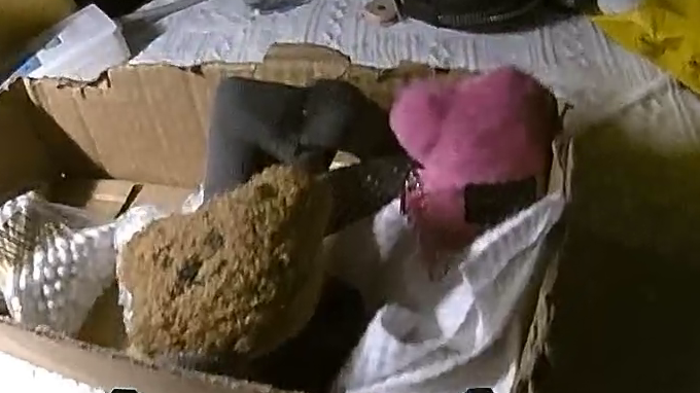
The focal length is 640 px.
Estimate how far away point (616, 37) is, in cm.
28.2
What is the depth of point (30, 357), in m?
0.237
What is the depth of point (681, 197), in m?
0.240
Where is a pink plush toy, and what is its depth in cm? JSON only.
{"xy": [478, 134], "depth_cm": 18.6}
